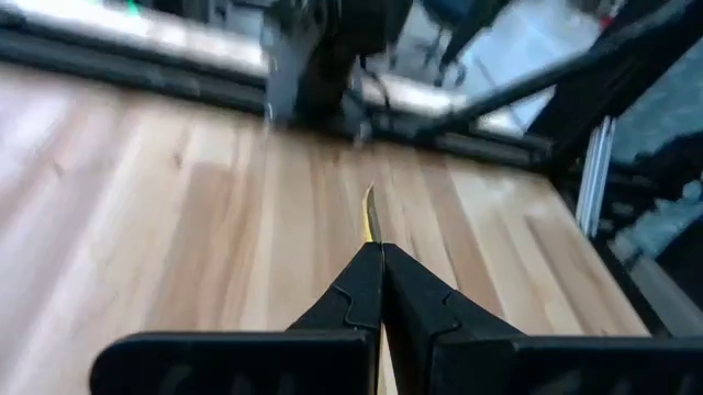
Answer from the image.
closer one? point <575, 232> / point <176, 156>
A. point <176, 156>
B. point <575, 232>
A
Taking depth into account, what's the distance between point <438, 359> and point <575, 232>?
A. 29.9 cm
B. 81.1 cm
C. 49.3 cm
C
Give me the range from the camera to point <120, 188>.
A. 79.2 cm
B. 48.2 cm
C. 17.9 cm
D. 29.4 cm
D
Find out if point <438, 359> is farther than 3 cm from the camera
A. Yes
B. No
A
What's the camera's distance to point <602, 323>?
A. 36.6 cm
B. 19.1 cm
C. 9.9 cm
A
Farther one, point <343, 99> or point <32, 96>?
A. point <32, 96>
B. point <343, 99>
B
